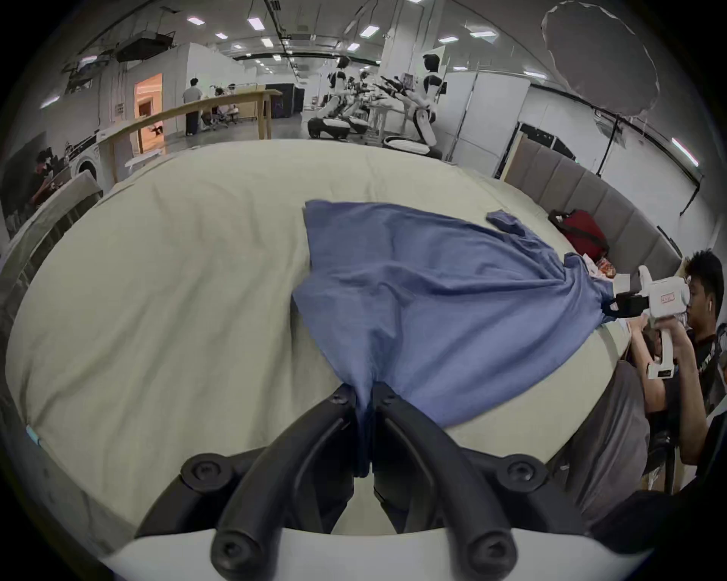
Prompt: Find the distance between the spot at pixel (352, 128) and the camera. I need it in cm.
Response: 364.8 cm

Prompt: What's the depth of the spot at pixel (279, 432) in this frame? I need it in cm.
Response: 11.6 cm

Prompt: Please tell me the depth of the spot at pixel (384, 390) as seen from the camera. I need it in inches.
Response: 3.9 in

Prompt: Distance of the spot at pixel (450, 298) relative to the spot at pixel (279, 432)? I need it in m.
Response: 0.194 m

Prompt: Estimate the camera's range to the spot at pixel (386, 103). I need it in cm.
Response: 259.8 cm

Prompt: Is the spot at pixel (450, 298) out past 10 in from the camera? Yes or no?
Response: no

